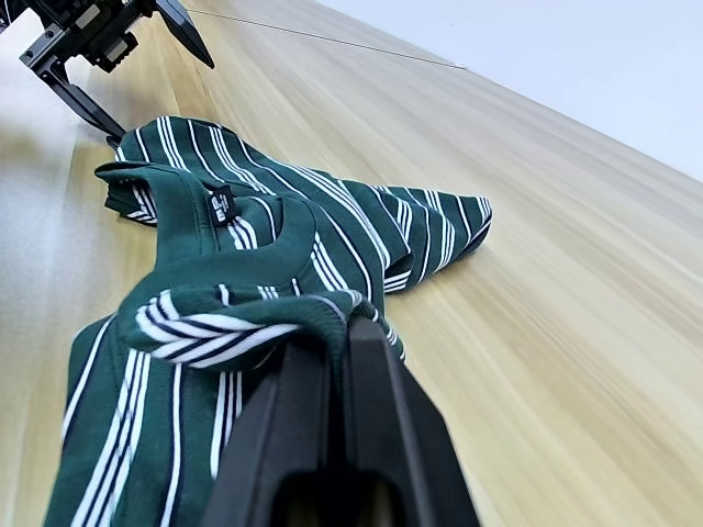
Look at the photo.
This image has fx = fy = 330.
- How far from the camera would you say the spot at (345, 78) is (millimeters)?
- Approx. 518 mm
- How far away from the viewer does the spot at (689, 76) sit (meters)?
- Approx. 0.477 m
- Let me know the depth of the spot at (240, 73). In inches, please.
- Approx. 17.2 in
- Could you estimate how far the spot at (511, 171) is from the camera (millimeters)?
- Approx. 386 mm
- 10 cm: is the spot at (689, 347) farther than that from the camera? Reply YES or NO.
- YES
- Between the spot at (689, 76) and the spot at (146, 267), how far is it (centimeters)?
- Approx. 74.3 cm
